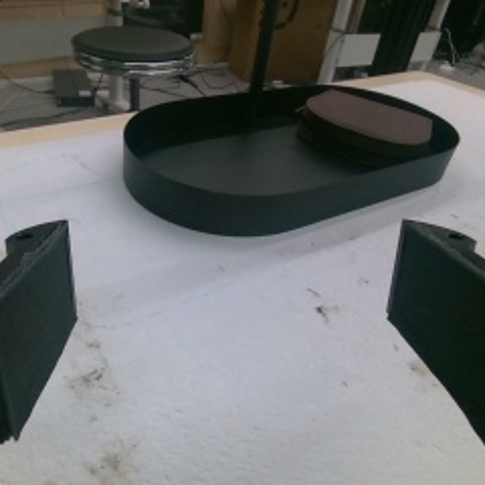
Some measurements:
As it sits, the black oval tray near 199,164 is 0.03 meters tall.
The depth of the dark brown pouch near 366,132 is 0.36 meters.
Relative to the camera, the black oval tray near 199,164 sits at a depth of 0.34 meters.
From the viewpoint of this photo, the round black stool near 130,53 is 1.03 meters away.
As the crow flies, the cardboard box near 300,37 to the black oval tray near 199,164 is 2.57 meters.
